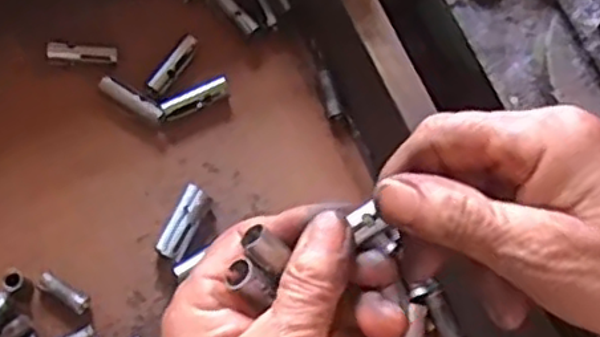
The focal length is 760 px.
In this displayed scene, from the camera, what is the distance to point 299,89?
1.354 ft

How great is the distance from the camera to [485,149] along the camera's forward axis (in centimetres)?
27.4

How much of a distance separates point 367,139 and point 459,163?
126mm

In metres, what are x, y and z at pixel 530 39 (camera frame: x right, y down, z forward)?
(0.112, -0.064, 0.396)

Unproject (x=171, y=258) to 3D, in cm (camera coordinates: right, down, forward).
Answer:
(-6.2, 4.3, 36.2)

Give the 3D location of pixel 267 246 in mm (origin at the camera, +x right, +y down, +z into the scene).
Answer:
(-12, 29, 281)

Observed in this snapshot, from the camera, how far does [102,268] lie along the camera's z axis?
366 mm

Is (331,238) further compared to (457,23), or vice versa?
(457,23)

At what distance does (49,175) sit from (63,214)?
0.02 m

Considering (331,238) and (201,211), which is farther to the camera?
(201,211)

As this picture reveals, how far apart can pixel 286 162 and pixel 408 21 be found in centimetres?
11.9

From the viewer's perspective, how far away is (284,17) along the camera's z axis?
1.366 ft

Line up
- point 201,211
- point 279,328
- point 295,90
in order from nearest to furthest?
1. point 279,328
2. point 201,211
3. point 295,90

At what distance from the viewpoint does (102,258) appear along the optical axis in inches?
14.50

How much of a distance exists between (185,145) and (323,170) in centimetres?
7.2

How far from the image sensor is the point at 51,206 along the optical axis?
14.74 inches

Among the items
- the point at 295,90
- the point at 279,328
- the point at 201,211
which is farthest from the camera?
the point at 295,90

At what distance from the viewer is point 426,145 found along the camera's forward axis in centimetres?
28.5

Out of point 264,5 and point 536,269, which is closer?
point 536,269

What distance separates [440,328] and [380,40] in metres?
0.14

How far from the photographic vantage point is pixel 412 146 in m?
0.29

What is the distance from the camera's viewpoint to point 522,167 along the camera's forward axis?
0.27m

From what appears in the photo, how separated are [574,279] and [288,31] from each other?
0.704 feet
